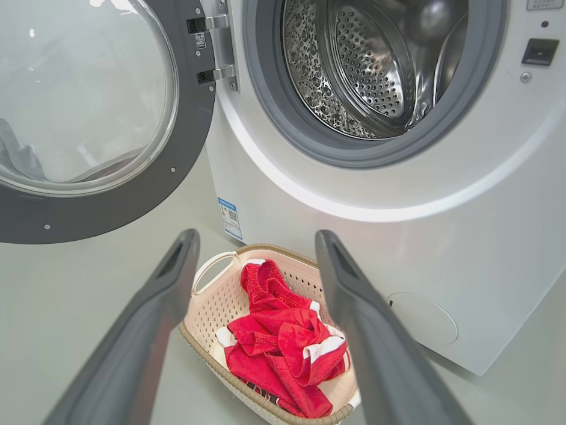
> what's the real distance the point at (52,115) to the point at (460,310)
57.7 centimetres
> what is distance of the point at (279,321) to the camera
46.6 centimetres
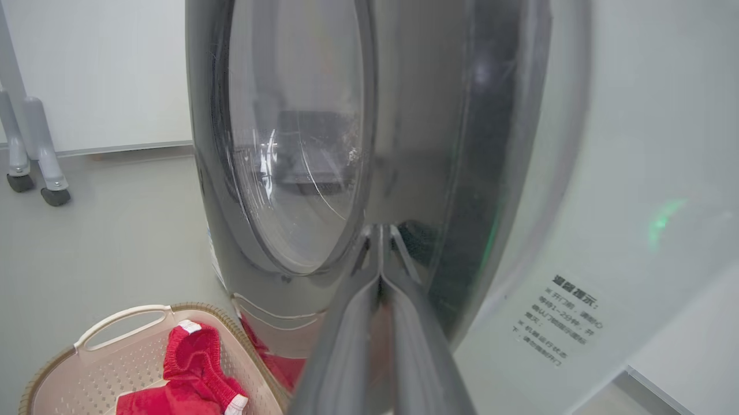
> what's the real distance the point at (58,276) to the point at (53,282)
1.5 centimetres
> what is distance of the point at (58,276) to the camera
52.8 centimetres
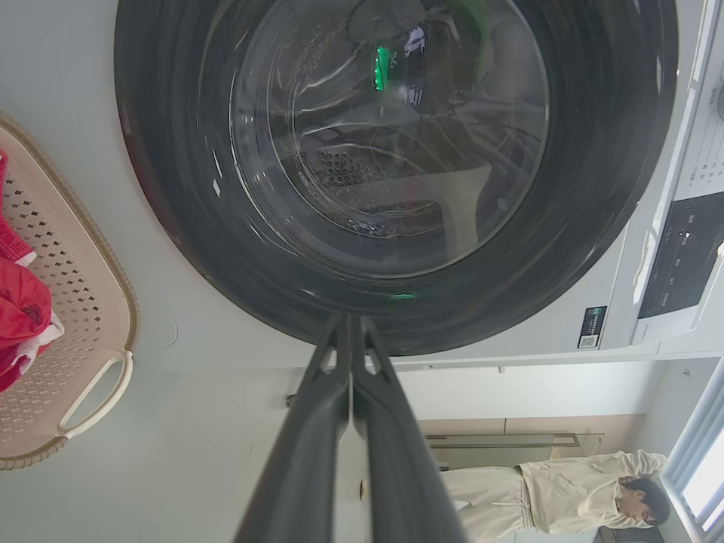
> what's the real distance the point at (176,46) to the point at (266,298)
24.4 centimetres
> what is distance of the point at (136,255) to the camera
42.0 centimetres
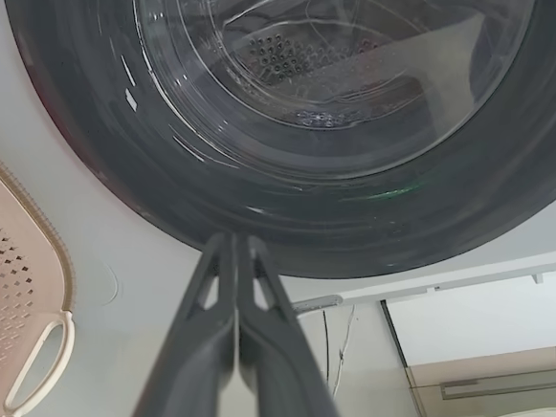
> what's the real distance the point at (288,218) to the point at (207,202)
7.2 centimetres
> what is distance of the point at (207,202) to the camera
40.4 centimetres
